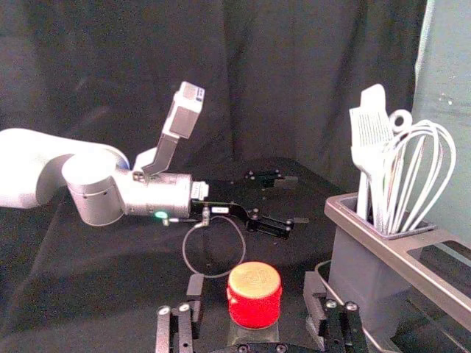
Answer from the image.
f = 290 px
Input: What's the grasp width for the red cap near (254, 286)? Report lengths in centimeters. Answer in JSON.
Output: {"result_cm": 2.9}
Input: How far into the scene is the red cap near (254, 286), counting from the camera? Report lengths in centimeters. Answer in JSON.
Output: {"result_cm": 15.4}
